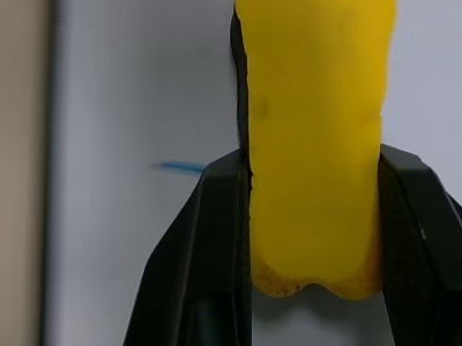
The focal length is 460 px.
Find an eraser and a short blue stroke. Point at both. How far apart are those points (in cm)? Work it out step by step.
Eraser: pixel (315, 158), depth ≈ 8.6 cm
Short blue stroke: pixel (180, 165), depth ≈ 10.8 cm
Difference in the image plane ≈ 3.0 cm
Depth difference = 10.8 - 8.6 = 2.2 cm
Straight-line distance = sqrt(difference in the image plane^2 + depth difference^2) = sqrt(3.0^2 + 2.2^2) = 3.7 cm
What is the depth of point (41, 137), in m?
0.111
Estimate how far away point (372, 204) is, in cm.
8.5
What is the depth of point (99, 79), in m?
0.113
